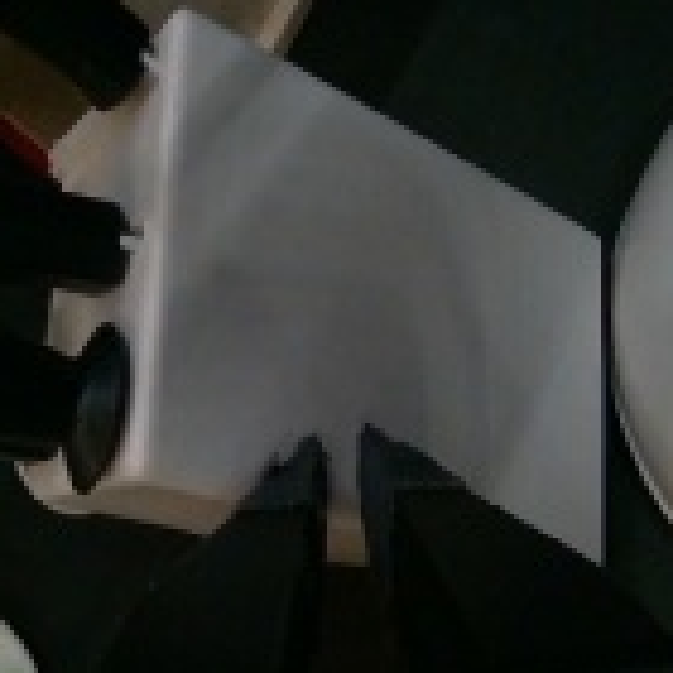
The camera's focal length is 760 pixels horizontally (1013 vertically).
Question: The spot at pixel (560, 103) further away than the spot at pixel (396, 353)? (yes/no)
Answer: Yes

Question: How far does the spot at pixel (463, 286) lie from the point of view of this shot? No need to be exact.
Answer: Approximately 18 centimeters

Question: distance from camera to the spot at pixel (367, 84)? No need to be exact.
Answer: Approximately 28 centimeters

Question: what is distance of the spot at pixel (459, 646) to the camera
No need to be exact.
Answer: Approximately 8 centimeters

